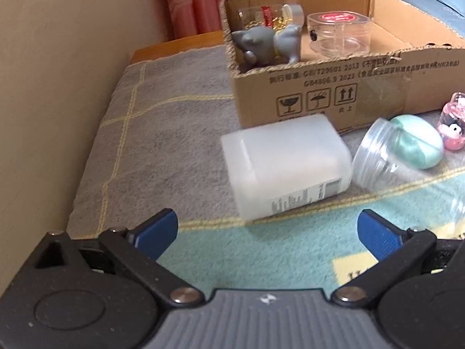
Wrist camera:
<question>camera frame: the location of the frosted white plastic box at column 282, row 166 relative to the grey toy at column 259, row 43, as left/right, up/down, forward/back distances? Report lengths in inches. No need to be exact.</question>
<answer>1 inch right / 5 inches down / 4 inches back.</answer>
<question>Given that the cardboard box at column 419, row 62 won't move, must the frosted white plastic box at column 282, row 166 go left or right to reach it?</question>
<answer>Right.</answer>
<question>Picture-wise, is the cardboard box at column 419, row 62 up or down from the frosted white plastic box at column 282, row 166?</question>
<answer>Up.</answer>
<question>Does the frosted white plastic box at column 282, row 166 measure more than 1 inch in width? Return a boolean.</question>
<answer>True</answer>
